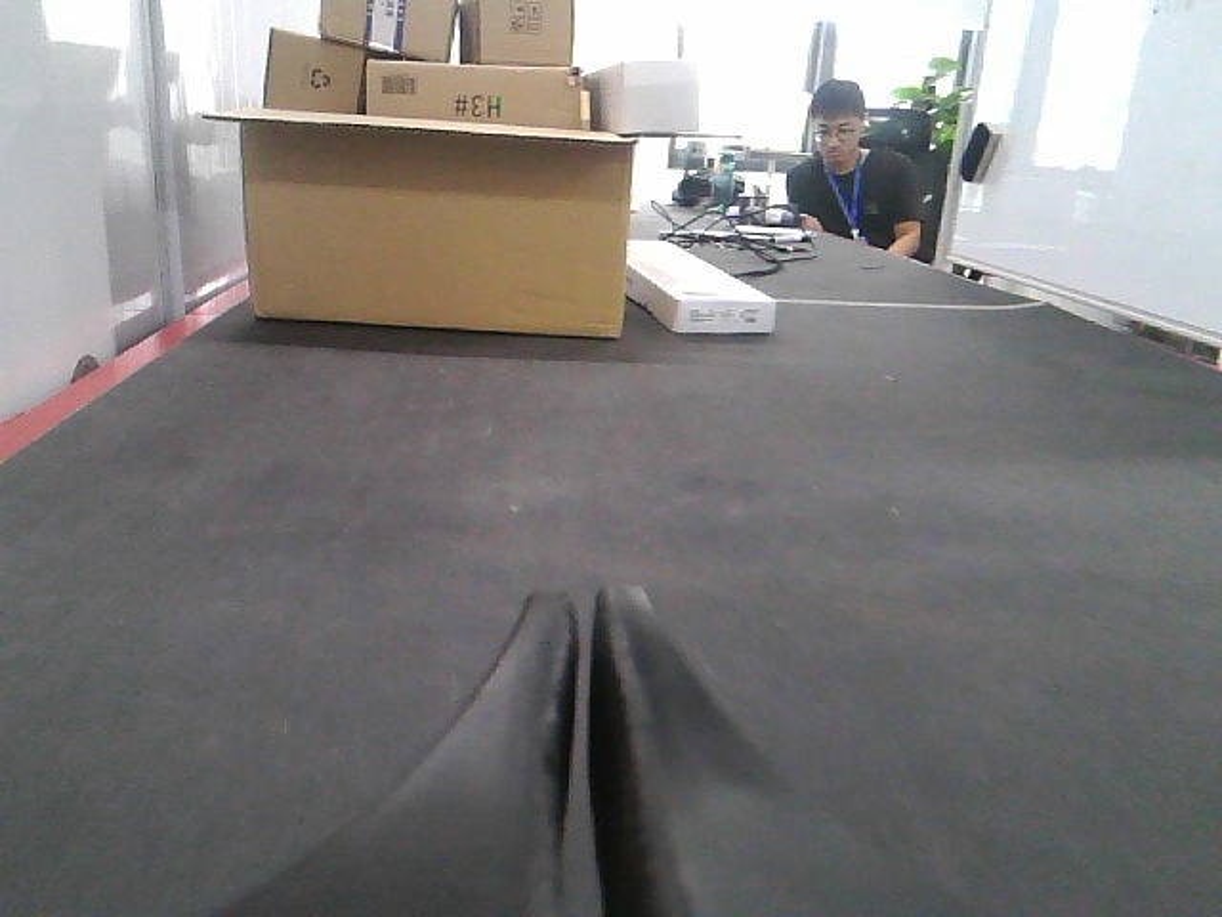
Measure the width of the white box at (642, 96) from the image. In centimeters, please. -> 7.2cm.
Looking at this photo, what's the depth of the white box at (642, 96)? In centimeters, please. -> 102.2cm.
